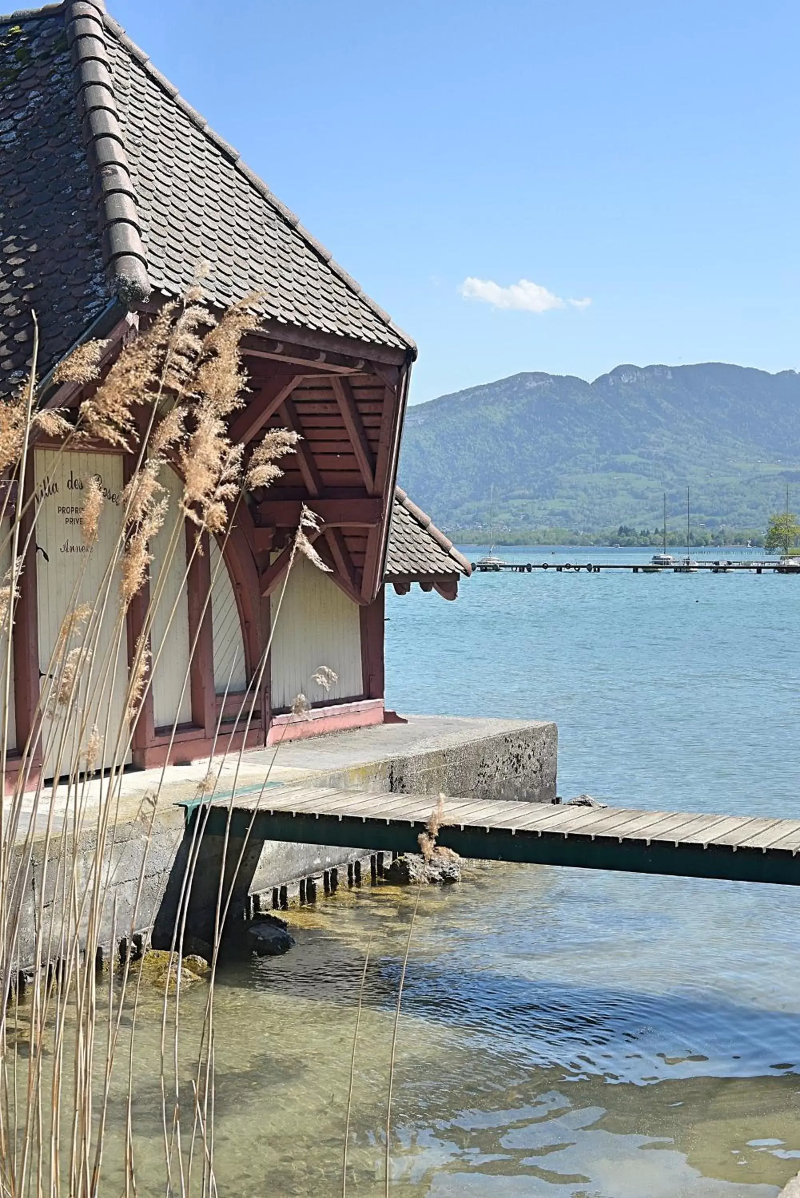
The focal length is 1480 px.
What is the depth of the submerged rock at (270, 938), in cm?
855.5
